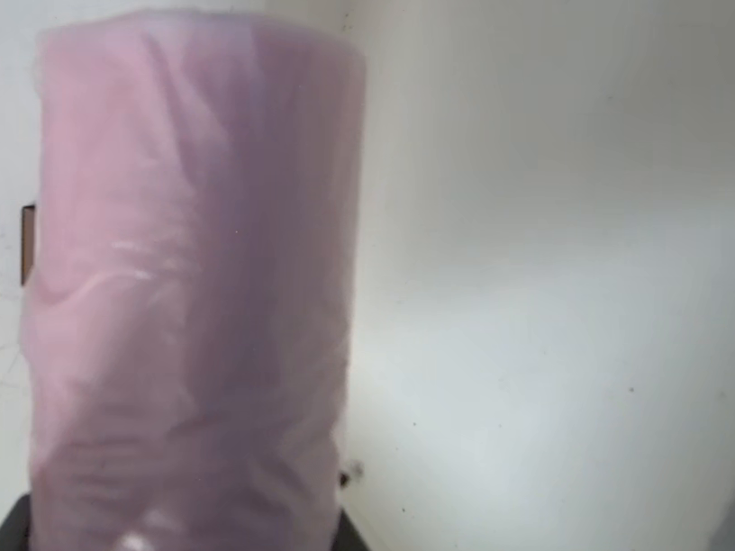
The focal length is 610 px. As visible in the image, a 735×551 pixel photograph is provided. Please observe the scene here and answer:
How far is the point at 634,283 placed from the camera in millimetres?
174

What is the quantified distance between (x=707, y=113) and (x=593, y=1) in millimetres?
36

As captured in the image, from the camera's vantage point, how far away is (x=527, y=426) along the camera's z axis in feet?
0.663

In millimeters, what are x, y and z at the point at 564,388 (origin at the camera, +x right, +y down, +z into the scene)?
(48, 26, 191)

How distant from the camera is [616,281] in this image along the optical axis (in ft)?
0.579

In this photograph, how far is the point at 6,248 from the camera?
130 mm

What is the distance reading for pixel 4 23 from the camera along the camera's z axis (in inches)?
4.40

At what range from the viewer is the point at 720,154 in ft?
0.513

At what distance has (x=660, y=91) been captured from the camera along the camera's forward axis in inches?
6.36

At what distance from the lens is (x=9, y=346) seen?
0.140 meters

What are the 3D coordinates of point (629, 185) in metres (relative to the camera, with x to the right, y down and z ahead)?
(0.059, -0.022, 0.170)
